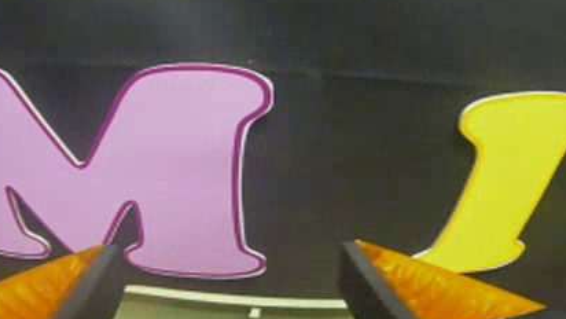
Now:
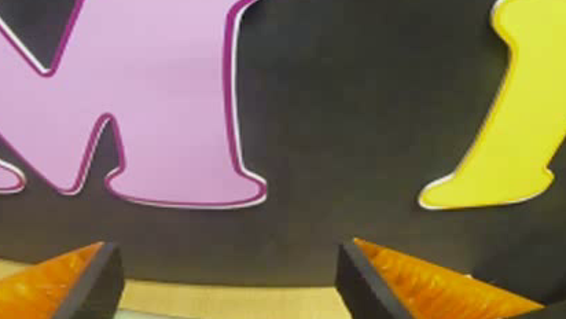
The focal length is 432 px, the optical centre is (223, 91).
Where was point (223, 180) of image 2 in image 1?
[228, 256]
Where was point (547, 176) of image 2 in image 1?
[518, 246]
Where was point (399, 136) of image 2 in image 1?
[381, 221]
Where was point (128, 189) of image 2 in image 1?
[144, 260]
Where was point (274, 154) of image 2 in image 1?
[272, 234]
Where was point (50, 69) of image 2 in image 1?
[83, 163]
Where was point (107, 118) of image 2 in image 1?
[131, 205]
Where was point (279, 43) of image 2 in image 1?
[279, 145]
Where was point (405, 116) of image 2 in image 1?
[386, 204]
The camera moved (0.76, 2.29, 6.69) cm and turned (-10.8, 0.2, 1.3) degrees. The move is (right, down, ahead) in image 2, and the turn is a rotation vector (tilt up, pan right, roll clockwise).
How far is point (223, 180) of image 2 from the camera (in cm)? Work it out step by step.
Match in image 1: (228, 256)
Lens distortion: too large to triangulate
Depth by eye ≈ 39.1 cm
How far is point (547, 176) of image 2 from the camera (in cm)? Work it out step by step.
Match in image 1: (518, 246)
Lens distortion: too large to triangulate
Depth by eye ≈ 37.6 cm
